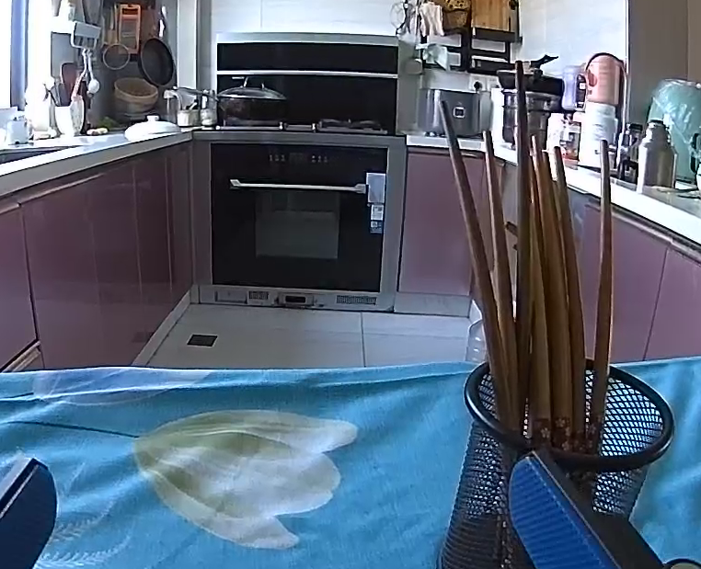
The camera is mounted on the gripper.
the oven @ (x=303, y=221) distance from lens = 2414 mm
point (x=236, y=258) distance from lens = 2463 mm
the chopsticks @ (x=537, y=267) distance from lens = 251 mm
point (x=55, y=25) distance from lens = 1923 mm
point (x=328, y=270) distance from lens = 2488 mm
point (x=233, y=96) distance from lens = 2408 mm
